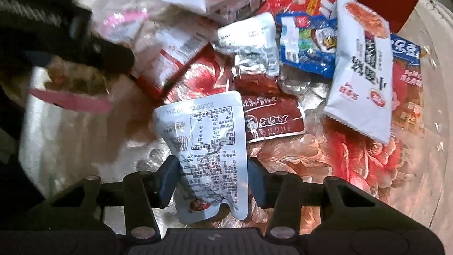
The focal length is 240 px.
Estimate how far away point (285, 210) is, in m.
0.067
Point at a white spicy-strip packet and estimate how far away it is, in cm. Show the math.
Location: (203, 131)
Endpoints: (195, 99), (218, 210)
Size in pixels = √((218 − 195)² + (210 − 99)²) = 113 px
Physical size ≈ 7.3 cm
Distance = focal length × physical size / size in pixels = 240 × 7.3 / 113 = 15.5 cm
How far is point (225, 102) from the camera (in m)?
0.148
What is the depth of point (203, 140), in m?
0.143
